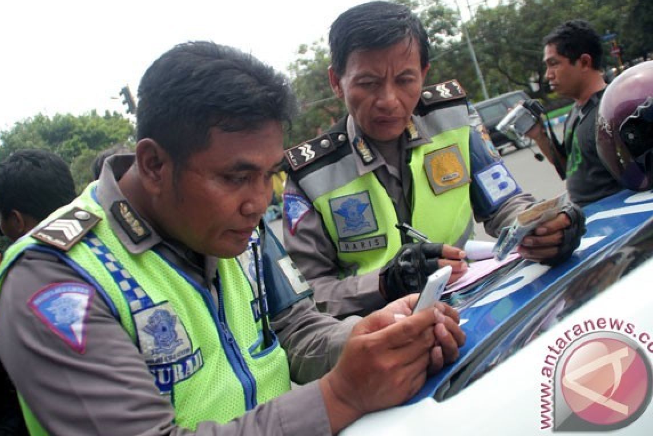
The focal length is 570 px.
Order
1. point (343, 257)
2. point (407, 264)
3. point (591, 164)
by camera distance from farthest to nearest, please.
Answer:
point (591, 164) > point (343, 257) > point (407, 264)

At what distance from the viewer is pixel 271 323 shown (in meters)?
1.59

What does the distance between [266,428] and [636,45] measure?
27.7 m

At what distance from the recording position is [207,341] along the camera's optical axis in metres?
1.23

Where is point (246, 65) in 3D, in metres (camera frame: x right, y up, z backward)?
(-0.18, 0.35, -1.31)

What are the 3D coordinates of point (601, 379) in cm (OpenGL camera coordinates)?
(50, -29, -104)

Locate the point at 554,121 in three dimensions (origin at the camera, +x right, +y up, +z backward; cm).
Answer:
(840, 355, -2091)

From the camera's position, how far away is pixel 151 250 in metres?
1.24

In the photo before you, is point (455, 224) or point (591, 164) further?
point (591, 164)

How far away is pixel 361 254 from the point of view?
6.64 feet

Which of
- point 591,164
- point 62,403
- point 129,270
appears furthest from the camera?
point 591,164

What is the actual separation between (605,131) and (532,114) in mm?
2118

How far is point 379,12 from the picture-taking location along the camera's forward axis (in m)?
2.00

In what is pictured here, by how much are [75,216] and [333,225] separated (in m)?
0.97

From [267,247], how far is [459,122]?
95 cm

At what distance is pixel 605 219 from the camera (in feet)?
5.47

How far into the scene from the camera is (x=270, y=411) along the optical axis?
1.09 m

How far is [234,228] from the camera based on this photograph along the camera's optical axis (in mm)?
1265

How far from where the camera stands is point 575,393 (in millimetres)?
1028

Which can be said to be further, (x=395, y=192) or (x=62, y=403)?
(x=395, y=192)

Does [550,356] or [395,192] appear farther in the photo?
[395,192]

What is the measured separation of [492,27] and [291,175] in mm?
29379

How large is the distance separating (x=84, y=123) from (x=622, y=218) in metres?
36.7
